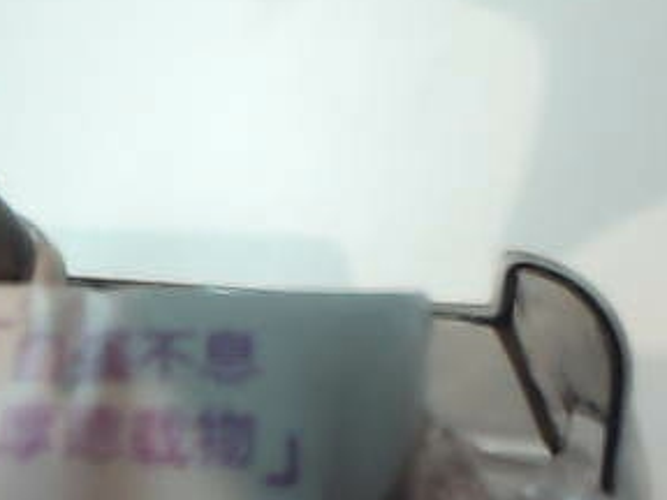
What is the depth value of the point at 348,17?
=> 462 millimeters.
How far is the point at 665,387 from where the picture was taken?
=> 325 millimeters.
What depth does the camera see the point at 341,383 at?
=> 85 millimeters.
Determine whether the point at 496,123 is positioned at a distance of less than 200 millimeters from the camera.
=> No.
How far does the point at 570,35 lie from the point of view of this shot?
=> 411 millimeters.
